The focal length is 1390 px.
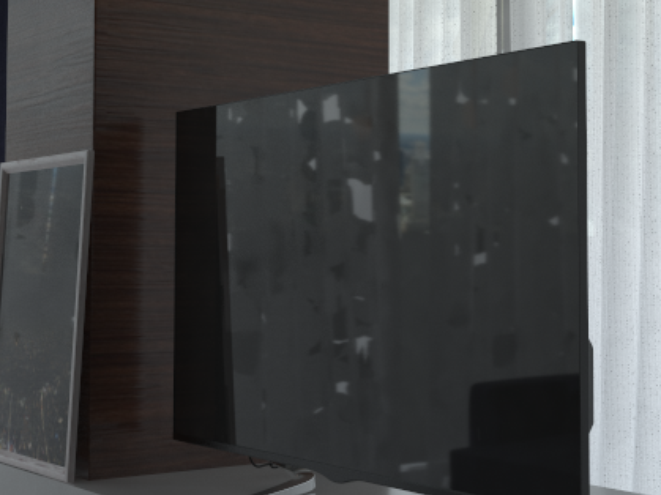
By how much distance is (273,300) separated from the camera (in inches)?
106

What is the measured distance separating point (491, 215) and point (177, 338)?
3.45 feet

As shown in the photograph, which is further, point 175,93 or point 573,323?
point 175,93

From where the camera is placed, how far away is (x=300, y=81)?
3.31 meters

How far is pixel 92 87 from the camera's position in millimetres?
3015

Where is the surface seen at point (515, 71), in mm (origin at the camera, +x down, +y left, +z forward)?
(-269, -283, 2112)

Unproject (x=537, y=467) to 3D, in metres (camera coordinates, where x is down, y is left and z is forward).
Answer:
(0.33, -0.31, 2.07)

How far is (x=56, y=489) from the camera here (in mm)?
3006

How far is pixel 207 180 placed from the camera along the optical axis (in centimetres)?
290

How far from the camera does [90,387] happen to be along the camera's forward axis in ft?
9.86

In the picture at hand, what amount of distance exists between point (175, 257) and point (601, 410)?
1.38m

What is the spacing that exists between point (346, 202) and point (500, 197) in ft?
1.37

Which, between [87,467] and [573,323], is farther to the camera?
[87,467]

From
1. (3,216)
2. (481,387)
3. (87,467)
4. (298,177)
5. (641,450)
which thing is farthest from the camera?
(641,450)

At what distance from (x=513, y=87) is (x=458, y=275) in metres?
0.32

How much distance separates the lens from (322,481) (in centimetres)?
297

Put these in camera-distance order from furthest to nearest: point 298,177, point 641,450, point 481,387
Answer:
point 641,450 → point 298,177 → point 481,387

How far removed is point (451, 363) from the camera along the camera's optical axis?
7.34 feet

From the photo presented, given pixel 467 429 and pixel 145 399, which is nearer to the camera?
pixel 467 429

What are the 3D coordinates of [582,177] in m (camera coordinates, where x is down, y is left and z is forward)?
(-0.10, -0.37, 2.00)

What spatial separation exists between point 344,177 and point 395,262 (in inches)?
8.4

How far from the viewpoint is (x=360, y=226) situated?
2446mm

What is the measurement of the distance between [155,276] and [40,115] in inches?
19.4
